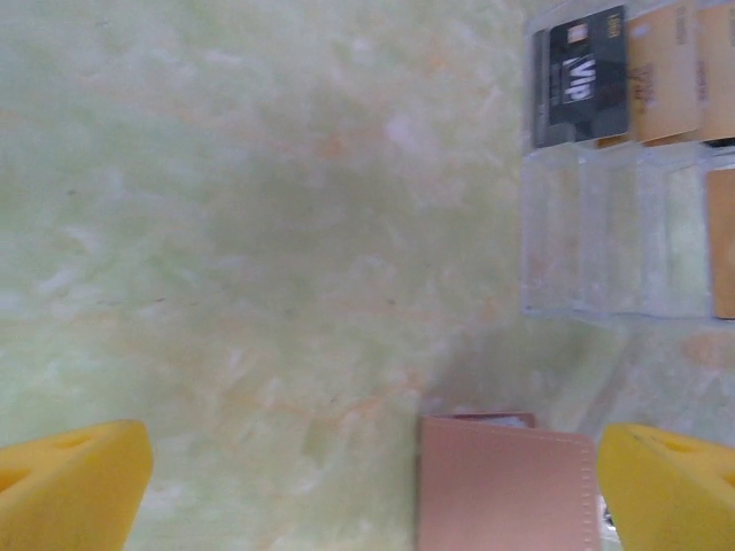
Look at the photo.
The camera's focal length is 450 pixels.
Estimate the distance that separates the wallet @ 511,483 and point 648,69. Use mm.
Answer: The distance is about 260 millimetres.
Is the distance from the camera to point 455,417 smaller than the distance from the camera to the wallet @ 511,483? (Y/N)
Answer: N
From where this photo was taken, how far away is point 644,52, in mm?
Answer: The depth is 284 millimetres.
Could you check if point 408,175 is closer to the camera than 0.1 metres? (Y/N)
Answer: N
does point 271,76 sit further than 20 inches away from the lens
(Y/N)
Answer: N
